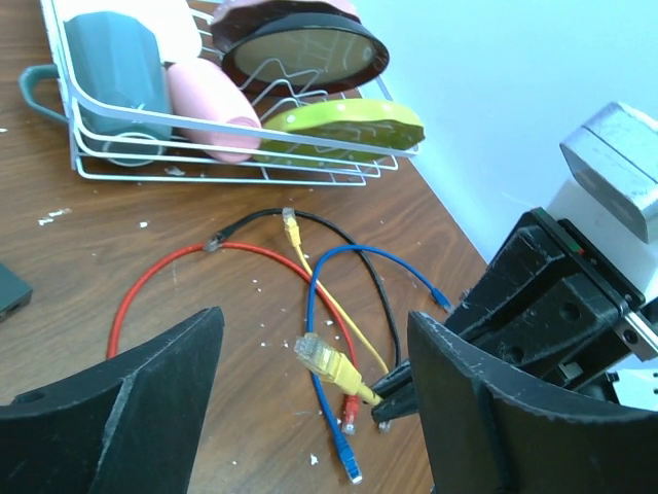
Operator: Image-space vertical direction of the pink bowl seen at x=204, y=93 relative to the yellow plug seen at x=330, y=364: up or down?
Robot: up
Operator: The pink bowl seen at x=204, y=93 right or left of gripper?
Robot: left
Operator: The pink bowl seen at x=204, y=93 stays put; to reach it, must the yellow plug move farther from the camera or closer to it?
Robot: farther
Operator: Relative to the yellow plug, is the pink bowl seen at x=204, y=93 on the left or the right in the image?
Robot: left
